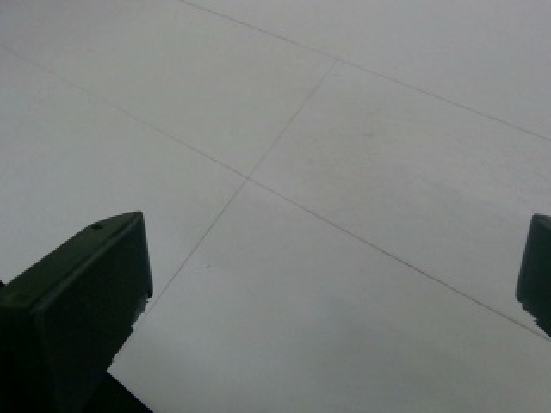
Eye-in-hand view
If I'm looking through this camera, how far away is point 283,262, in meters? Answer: 0.176 m.
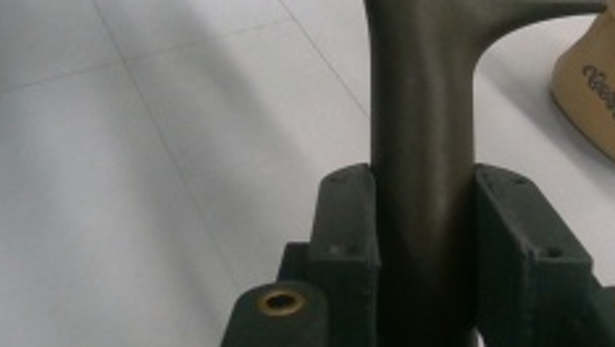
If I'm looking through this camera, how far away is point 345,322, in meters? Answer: 0.069 m.
